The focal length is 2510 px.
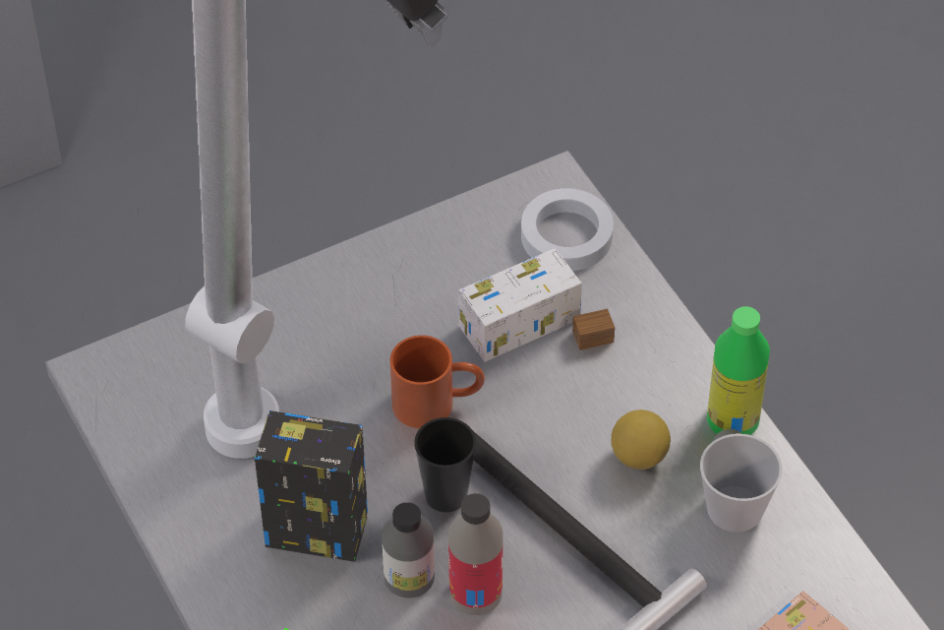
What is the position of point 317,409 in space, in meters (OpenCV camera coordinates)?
(-0.178, 0.108, 2.883)

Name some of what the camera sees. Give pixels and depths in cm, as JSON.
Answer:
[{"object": "bottle", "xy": [738, 375], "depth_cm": 276.1}]

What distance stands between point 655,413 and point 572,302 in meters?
0.193

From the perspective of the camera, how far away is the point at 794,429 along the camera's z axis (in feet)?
12.626

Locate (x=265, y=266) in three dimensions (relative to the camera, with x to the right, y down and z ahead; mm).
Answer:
(-334, -78, 4054)

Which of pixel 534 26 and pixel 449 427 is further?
pixel 534 26

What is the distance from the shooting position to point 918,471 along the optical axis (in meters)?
3.800

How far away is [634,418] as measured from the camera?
279.2 cm

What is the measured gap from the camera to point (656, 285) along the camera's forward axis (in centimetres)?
299.5

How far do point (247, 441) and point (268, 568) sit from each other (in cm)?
15.3

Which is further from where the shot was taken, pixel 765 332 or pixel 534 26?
pixel 534 26

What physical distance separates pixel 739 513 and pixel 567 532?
7.42 inches

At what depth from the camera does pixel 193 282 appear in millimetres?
4034

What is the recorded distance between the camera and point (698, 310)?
3.994 meters

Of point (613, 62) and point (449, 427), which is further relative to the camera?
point (613, 62)

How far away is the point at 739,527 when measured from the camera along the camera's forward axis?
9.069 feet

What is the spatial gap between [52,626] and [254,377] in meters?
1.015

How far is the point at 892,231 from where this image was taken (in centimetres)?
409.6
